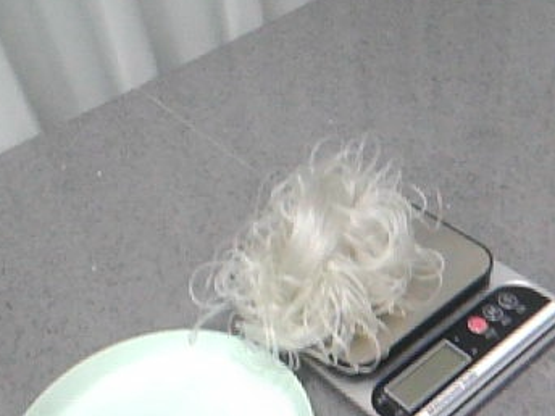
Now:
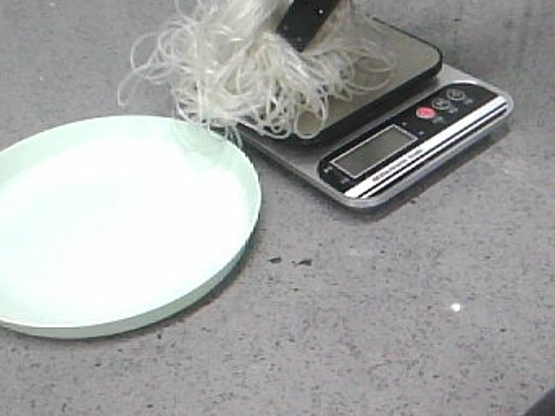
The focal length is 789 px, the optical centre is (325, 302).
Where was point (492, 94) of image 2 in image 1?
[545, 299]
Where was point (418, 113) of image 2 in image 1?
[470, 325]
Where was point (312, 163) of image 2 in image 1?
[366, 391]
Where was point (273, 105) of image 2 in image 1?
[325, 335]
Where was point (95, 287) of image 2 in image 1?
out of view
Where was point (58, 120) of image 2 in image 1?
[112, 320]
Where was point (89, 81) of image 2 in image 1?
[140, 270]
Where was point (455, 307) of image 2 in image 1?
out of view
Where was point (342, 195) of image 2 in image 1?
out of view
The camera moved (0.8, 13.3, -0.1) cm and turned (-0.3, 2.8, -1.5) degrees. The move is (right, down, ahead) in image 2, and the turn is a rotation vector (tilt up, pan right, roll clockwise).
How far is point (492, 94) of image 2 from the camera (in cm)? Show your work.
In image 1: (545, 299)
Lens distortion: small
Corrected for the turn = (545, 299) rotated by (0.3, -2.8, 1.5) degrees = (504, 300)
Parallax in y = 300 - 94 = 206 px
Pixels from centre = 300 - 302 = -2 px
Depth = (focal length × move down - pixels from centre × move ahead) / parallax = (789 × 13.3 - (-2) × (-0.1)) / 206 = (10493.7 - 0.2) / 206 = 10493.5 / 206 = 50.9 cm
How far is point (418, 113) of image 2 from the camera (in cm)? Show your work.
In image 1: (470, 325)
Lens distortion: small
Corrected for the turn = (470, 325) rotated by (0.3, -2.8, 1.5) degrees = (430, 324)
Parallax in y = 324 - 113 = 211 px
Pixels from centre = 324 - 302 = 22 px
Depth = (focal length × move down - pixels from centre × move ahead) / parallax = (789 × 13.3 - 22 × (-0.1)) / 211 = (10493.7 - (-2.2)) / 211 = 10495.9 / 211 = 49.7 cm
